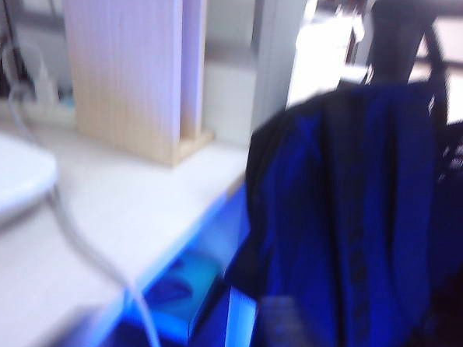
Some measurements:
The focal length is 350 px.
Is the backpack at column 354, row 215 within a radius of 0.8 m around the gripper fingertips?
Yep
